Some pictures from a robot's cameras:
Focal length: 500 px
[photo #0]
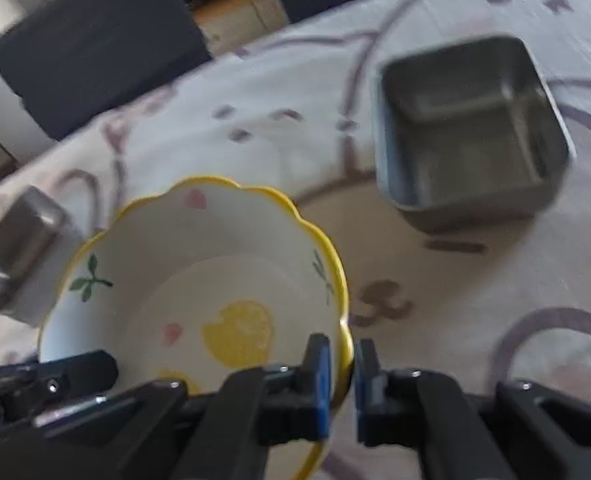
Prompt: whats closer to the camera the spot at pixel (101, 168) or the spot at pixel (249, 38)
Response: The spot at pixel (101, 168)

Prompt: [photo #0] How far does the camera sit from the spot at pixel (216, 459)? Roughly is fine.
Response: Around 65 millimetres

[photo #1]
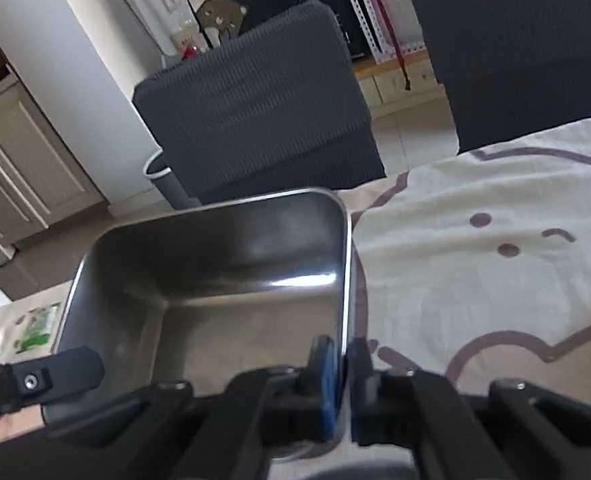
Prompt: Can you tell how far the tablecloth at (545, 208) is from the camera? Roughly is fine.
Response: Around 395 millimetres

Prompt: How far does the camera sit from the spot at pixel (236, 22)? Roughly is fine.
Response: Around 1878 millimetres

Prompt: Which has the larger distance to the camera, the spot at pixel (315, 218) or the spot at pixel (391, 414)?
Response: The spot at pixel (315, 218)

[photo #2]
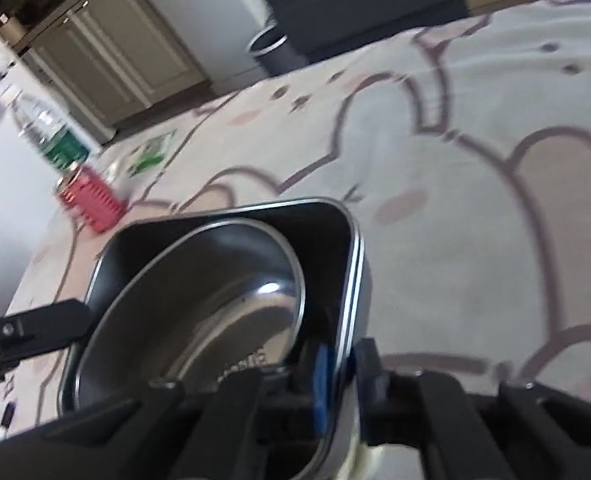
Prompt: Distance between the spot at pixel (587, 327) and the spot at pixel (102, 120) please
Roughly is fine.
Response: Around 3167 millimetres

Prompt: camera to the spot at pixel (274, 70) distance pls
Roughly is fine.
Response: Around 2117 millimetres

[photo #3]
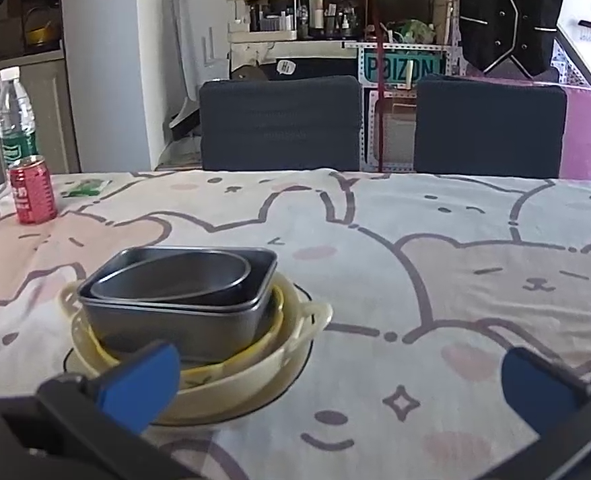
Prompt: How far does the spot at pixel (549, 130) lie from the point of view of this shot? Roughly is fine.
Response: Around 1098 millimetres

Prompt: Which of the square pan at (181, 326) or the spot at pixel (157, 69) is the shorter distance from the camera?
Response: The square pan at (181, 326)

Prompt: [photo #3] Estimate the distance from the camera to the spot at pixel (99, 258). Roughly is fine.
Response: Around 580 millimetres

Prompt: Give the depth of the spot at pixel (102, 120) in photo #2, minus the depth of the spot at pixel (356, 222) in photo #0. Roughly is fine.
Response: 2659 millimetres

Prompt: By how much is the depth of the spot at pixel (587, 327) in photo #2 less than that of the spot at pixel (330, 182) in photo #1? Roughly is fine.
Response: 720 millimetres

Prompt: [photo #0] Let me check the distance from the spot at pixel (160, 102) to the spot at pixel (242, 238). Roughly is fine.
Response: Around 365 millimetres

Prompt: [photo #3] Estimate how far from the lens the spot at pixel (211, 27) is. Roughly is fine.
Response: Around 2567 millimetres

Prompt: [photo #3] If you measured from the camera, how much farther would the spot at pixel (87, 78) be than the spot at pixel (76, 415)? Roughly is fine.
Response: Around 2207 millimetres

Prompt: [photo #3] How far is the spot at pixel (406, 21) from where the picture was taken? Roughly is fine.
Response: Around 2173 millimetres

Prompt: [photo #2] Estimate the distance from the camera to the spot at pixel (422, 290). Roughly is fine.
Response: Around 340 millimetres

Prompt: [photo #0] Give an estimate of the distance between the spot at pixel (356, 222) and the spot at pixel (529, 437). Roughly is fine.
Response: Around 252 millimetres

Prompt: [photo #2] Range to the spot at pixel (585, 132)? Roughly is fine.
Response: Around 341 millimetres

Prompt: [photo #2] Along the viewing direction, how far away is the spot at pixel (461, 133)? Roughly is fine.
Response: Around 413 millimetres

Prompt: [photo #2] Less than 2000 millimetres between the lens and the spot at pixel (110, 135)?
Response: No

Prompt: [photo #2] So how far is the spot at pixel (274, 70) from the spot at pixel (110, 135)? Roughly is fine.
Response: Around 1427 millimetres

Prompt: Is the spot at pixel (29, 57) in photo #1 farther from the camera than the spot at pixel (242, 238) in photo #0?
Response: Yes

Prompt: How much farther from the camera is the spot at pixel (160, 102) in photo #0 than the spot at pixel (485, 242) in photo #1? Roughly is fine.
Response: 106 millimetres

